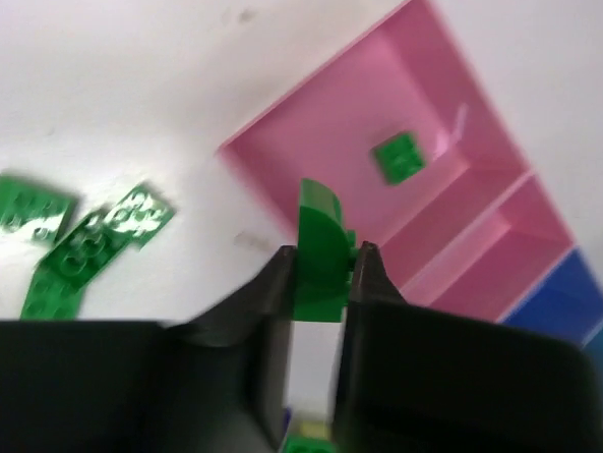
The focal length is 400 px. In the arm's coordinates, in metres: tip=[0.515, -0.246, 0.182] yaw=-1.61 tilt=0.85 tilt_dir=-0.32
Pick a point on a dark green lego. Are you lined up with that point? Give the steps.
Dark green lego: at (321, 244)
Going straight down, the gripper lands at: (303, 257)
Gap right in the image: about 0.004 m
Gap up in the image: about 0.006 m
Image right, in the arm's axes = (cos(yaw), sin(yaw)) = (cos(-1.61), sin(-1.61)) = (-0.039, -0.999)
Image up, in the arm's axes = (-sin(yaw), cos(yaw)) = (0.999, -0.039)
Move = gap right * image right + gap up * image up = 0.004 * (-0.039, -0.999) + 0.006 * (0.999, -0.039) = (0.006, -0.004) m
Target = tip + move = (0.515, -0.246) + (0.006, -0.004) = (0.521, -0.250) m
Distance to move = sqrt(0.006^2 + (-0.004)^2) = 0.007 m
Lined up (within 0.02 m)? 0.007 < 0.02, so yes
